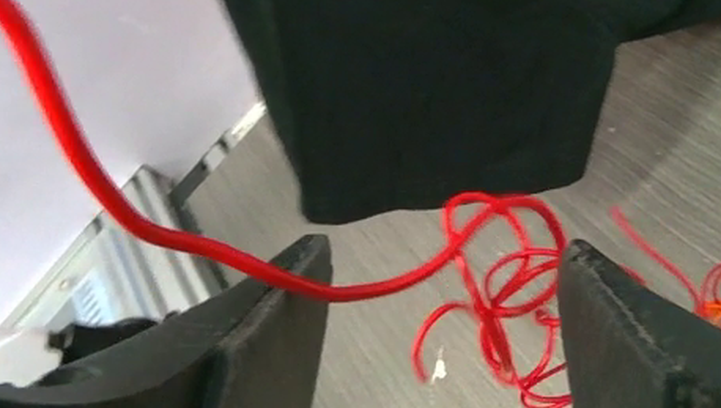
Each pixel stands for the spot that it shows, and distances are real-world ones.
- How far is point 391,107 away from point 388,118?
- 0.6 cm
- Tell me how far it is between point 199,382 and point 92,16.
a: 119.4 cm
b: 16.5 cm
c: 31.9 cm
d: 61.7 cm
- d
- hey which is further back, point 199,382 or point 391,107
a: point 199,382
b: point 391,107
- b
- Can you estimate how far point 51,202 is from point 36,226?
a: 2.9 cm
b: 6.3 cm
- a
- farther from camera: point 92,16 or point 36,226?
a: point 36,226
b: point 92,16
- a
